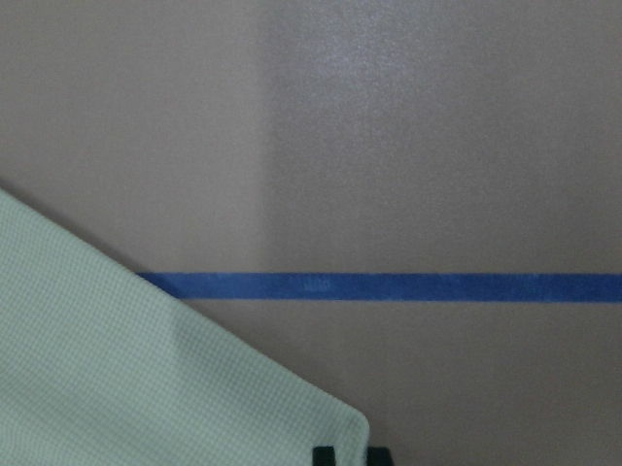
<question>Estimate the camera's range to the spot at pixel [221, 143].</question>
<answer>The spot at pixel [221, 143] sits about 17.5 cm away.</answer>
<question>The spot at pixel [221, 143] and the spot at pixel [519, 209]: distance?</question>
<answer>They're about 11.4 cm apart.</answer>
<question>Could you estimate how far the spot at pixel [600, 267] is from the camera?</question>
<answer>15.7 cm or so.</answer>
